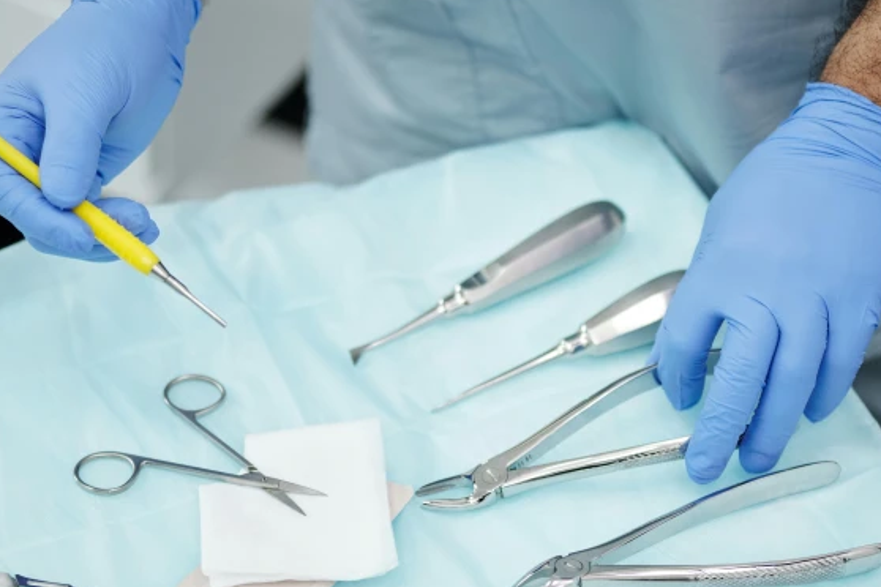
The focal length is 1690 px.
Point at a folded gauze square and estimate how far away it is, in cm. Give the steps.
Location: (326, 521)
Edge pixels: (202, 560), (386, 471)
Size in pixels = √((386 − 202)² + (560 − 471)²) = 204 px
Physical size ≈ 7.8 cm
Distance = focal length × physical size / size in pixels = 1690 × 7.8 / 204 = 64.6 cm
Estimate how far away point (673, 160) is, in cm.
82.3
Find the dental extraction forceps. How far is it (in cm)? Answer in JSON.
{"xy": [682, 578], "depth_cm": 62.2}
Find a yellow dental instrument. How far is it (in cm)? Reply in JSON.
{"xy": [84, 210], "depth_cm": 69.7}
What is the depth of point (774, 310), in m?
0.69
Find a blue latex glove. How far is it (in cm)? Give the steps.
Location: (791, 273)
Edge pixels: (693, 478), (877, 106)
Size in pixels = √((877 − 693)² + (478 − 106)²) = 415 px
Physical size ≈ 17.1 cm
Distance = focal length × physical size / size in pixels = 1690 × 17.1 / 415 = 69.6 cm
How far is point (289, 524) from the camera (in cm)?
65.1
